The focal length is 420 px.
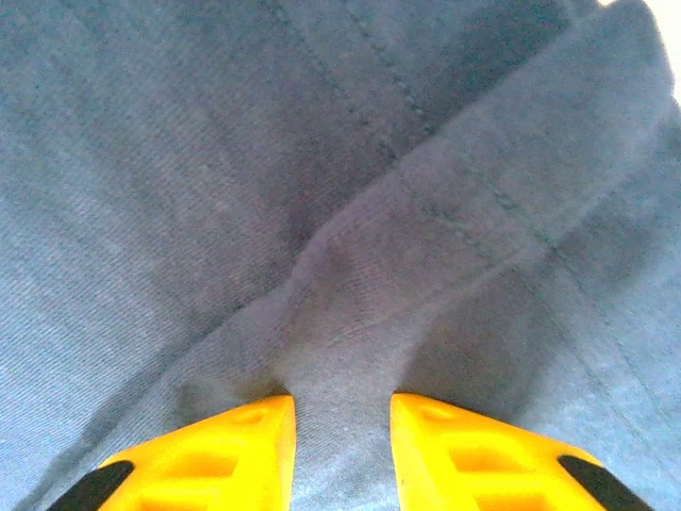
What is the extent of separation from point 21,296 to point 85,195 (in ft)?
0.083

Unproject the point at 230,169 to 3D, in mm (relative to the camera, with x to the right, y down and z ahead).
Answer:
(-16, -14, 65)

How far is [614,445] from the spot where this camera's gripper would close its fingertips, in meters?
0.066

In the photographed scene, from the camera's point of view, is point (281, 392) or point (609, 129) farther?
point (281, 392)

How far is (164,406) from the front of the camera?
0.087 metres

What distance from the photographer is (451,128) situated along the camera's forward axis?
66mm

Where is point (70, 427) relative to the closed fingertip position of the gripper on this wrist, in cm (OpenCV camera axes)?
(-6.1, 0.3, 0.0)

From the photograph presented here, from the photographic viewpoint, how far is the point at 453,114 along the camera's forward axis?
0.066 m

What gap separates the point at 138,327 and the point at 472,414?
0.212 ft

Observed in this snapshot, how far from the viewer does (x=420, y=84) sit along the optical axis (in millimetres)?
64

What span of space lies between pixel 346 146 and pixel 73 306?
0.058 metres

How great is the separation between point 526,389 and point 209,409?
65mm

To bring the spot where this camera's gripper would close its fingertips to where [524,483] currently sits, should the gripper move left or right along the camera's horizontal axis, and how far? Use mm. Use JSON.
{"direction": "right", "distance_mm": 24}

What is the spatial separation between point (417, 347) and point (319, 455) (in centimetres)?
3.3

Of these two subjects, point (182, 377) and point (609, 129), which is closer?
point (609, 129)

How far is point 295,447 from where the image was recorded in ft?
0.302

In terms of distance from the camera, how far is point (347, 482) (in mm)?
94

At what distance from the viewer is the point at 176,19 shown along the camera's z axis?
2.13 inches

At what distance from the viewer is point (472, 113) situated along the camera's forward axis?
65mm

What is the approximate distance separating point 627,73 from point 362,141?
1.56 inches

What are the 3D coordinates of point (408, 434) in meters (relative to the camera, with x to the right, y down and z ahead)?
(0.013, 0.032, 0.074)

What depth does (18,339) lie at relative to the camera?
80 millimetres

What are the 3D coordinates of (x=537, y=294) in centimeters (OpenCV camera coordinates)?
(3.7, 0.7, 7.6)
